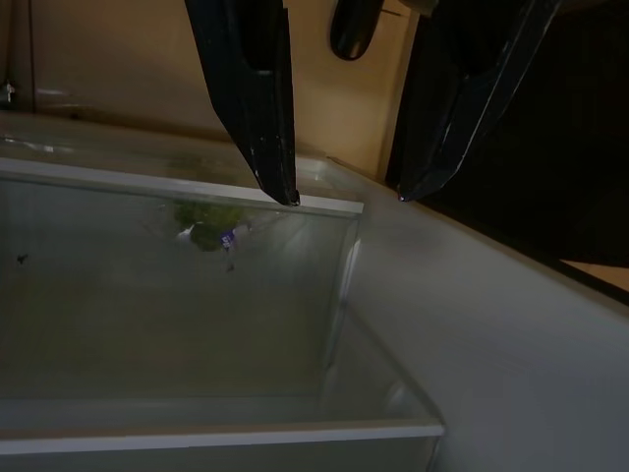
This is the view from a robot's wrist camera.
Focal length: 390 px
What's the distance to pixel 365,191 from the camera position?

approximately 45.5 cm

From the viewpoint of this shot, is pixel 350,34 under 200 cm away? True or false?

true

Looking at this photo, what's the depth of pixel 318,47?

approximately 67.9 cm

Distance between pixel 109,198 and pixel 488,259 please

approximately 36.4 cm

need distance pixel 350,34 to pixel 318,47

approximately 5.8 cm

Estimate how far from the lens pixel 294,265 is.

approximately 47.8 cm

